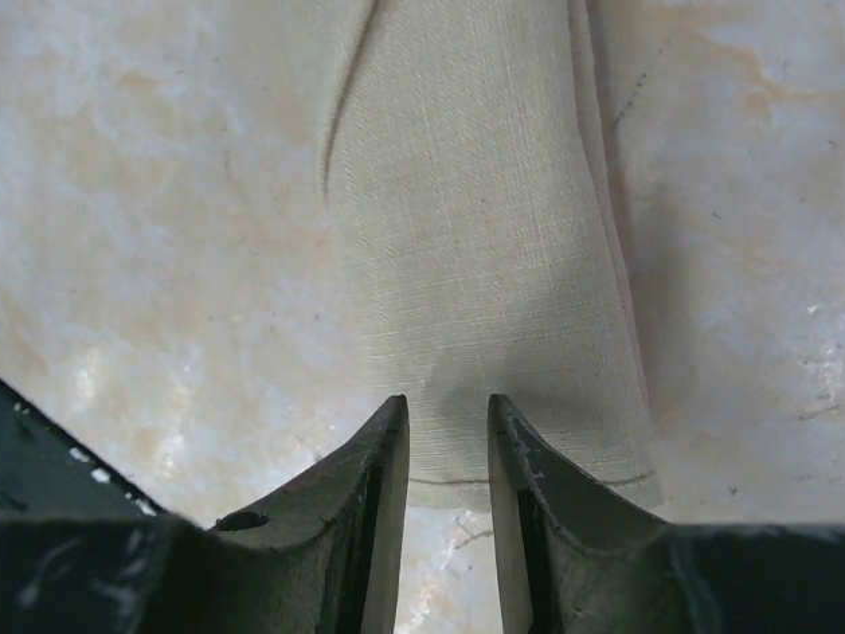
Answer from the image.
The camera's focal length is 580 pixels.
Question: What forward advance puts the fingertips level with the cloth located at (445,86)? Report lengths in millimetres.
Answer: 67

